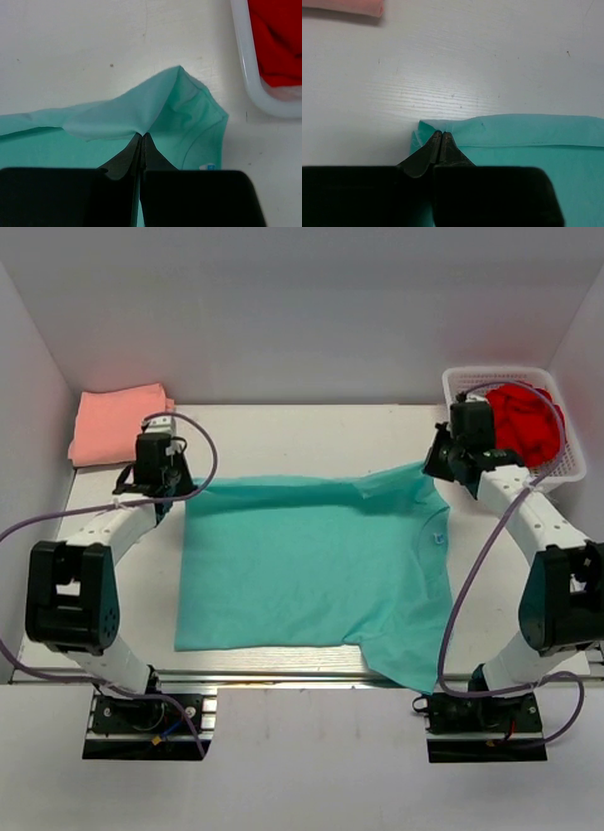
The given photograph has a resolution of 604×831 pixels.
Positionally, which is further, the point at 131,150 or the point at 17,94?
the point at 17,94

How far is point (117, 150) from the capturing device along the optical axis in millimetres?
319

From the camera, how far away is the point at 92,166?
0.336 m

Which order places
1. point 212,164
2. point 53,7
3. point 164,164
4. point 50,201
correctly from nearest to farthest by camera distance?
1. point 50,201
2. point 164,164
3. point 212,164
4. point 53,7

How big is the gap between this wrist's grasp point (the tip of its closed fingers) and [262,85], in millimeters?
125

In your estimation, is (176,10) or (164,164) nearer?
(164,164)

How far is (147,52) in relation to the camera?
0.298 metres

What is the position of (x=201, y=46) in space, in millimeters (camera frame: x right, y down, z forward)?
(75, -105, 276)

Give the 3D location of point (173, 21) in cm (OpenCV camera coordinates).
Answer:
(3.4, -14.6, 28.4)

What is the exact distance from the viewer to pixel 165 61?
11.47 inches

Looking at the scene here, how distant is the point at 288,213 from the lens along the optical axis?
25.9 centimetres

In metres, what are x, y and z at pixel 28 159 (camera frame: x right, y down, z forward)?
(-0.248, 0.086, 0.369)

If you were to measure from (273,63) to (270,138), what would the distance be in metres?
0.114

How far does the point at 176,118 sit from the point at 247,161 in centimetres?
12.1

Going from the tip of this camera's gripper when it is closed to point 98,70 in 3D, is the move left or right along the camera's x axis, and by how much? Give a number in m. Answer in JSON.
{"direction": "left", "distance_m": 0.085}

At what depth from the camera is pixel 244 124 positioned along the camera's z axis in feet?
0.876

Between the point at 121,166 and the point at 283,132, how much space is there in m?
0.264

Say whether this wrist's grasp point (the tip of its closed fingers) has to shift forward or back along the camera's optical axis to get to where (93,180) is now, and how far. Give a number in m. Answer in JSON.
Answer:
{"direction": "back", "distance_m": 0.117}

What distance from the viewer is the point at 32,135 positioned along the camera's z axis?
359 mm

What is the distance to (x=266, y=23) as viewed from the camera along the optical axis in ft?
0.624

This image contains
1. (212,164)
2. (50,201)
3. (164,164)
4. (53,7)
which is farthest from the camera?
(53,7)

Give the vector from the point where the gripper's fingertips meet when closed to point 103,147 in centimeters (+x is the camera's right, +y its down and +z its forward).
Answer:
(-7.7, 3.8, 17.7)

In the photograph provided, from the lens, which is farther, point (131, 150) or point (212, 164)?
point (212, 164)

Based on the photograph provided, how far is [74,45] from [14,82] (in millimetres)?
158

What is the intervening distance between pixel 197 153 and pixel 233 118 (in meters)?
0.075

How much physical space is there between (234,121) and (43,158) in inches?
13.97

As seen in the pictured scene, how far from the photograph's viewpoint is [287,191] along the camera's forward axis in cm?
25.8
